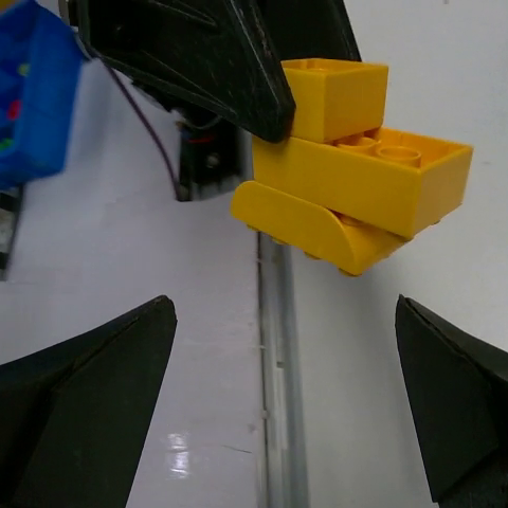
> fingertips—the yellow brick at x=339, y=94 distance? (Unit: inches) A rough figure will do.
About 3 inches
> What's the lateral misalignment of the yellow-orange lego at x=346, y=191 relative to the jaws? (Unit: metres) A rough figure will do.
Right 0.02 metres
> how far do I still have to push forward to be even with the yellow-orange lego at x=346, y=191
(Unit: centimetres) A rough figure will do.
About 1 centimetre
